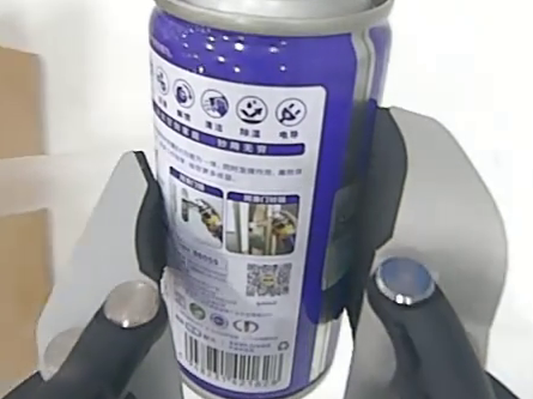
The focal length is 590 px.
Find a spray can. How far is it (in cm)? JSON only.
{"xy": [267, 36], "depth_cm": 8.8}
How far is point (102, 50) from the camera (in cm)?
43.5
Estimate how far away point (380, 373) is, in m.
0.083
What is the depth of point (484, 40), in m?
0.328
